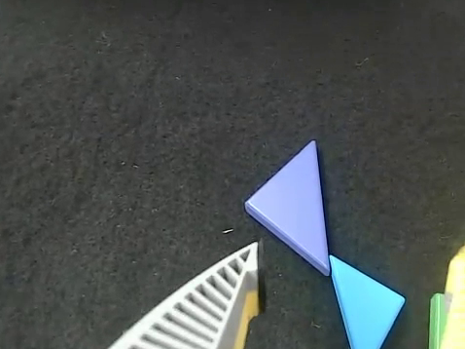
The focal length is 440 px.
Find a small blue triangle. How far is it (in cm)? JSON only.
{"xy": [371, 306], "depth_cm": 17.3}
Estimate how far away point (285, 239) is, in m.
0.191
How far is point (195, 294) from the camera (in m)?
0.104
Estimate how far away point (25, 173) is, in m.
0.215
